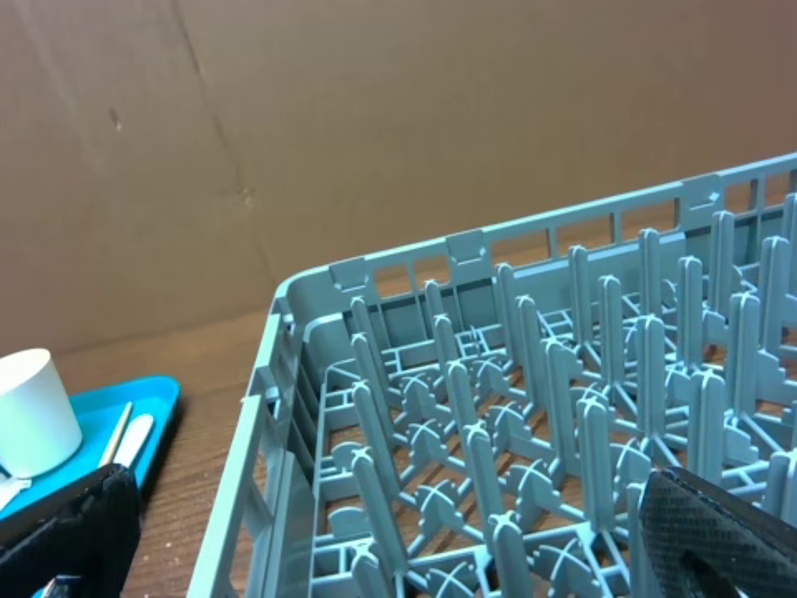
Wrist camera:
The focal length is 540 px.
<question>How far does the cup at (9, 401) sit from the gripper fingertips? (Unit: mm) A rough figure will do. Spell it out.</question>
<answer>four hundred thirteen millimetres</answer>
